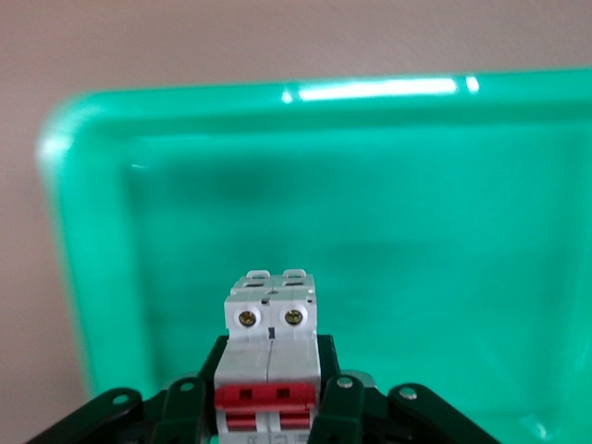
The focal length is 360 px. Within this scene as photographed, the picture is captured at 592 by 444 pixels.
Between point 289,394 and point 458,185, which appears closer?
point 289,394

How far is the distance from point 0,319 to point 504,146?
0.35m

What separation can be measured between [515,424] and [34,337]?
341 millimetres

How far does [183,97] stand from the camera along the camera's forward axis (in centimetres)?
18.0

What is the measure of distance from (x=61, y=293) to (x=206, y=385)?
0.579 ft

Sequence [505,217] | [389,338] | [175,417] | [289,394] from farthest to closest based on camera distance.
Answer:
[389,338], [505,217], [289,394], [175,417]

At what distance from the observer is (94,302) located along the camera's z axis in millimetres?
215

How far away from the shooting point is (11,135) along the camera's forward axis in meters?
0.21

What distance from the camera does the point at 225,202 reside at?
22.0 cm

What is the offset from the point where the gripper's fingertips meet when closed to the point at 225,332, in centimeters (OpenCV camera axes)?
(-3.9, 1.4, 7.8)

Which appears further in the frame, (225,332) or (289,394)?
(225,332)

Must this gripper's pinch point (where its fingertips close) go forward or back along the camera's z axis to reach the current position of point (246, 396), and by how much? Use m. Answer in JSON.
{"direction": "back", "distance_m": 0.047}

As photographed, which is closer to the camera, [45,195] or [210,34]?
[210,34]

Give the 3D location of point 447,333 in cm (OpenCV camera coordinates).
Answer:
(9.8, 7.2, 23.3)

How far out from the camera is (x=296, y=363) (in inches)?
4.89

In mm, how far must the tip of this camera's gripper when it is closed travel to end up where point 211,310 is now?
88

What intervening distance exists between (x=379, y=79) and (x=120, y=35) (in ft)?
0.48

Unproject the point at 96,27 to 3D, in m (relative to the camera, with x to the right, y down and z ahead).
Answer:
(-0.113, -0.110, 0.198)

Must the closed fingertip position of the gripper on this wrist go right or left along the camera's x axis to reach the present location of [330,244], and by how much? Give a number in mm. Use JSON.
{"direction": "right", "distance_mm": 31}

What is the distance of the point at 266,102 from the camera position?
0.586ft

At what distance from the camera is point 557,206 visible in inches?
8.25

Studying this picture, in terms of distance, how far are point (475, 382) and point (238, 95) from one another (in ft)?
0.78

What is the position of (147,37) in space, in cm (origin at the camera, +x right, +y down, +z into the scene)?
(-8.4, -10.4, 19.8)

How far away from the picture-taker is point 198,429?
0.09 meters

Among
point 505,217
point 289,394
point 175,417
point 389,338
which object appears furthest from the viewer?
point 389,338

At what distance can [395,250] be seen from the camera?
22.1 cm

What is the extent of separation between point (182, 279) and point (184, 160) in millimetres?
78
